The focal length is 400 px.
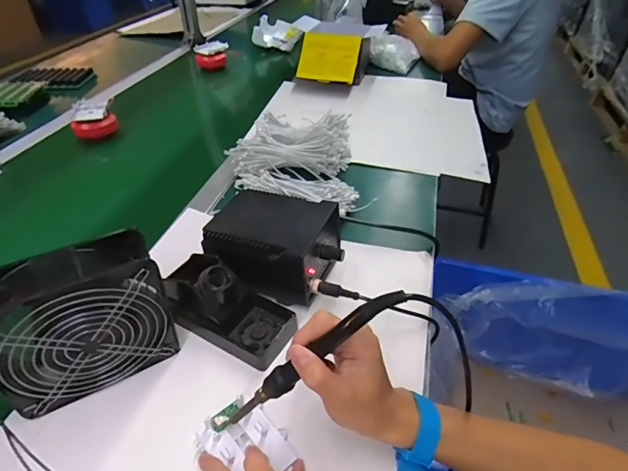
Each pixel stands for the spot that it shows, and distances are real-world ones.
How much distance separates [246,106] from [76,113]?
0.725 m

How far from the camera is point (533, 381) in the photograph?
853 mm

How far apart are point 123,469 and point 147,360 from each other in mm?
99

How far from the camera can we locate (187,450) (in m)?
0.377

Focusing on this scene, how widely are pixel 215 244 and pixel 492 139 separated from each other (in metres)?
1.119

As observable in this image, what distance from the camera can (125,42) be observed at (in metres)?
1.231

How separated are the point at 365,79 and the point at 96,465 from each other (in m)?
0.978

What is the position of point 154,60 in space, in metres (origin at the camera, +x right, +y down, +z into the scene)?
(-0.489, -0.538, 1.236)

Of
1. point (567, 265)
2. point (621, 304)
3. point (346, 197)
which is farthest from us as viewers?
point (567, 265)

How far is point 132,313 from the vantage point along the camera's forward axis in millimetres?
369

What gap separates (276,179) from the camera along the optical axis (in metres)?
0.669

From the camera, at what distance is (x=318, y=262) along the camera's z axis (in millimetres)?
501

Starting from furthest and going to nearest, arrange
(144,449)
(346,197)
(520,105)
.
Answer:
(520,105), (346,197), (144,449)

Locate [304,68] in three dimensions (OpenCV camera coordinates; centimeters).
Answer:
(-2.2, -40.1, 97.3)

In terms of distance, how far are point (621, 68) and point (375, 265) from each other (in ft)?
6.621

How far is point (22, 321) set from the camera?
1.040 feet

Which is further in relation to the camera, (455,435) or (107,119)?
(107,119)

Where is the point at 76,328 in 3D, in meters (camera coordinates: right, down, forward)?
(-0.206, 0.081, 0.348)

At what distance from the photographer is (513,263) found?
1.831m

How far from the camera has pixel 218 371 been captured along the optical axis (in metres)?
0.434

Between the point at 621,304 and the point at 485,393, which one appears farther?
the point at 485,393

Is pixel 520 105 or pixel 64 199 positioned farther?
pixel 520 105
